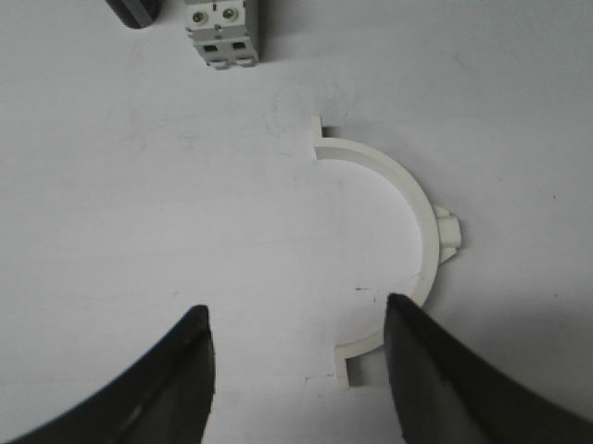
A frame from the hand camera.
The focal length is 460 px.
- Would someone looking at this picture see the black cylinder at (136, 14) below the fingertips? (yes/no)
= no
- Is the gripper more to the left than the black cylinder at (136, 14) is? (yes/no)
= no
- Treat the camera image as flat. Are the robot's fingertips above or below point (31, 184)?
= below
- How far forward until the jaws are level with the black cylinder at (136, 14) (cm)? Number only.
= 23.0
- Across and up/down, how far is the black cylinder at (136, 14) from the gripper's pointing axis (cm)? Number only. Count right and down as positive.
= -10.8, -8.6
